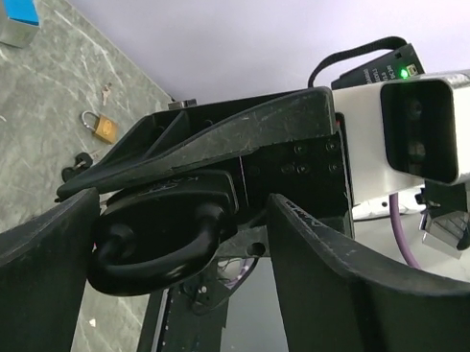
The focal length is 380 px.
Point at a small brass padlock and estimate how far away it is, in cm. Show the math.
Location: (105, 129)
Edges: (80, 117), (116, 134)
Apparent size = sqrt((116 - 80)^2 + (134 - 117)^2) = 40 px
Actual size ≈ 5.6 cm
Depth = focal length * actual size / apparent size = 380 * 5.6 / 40 = 53.2 cm
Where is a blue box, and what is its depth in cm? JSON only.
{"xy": [11, 7], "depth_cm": 45.0}
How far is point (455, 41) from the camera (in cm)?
61.6
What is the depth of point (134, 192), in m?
0.153
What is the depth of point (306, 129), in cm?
16.3
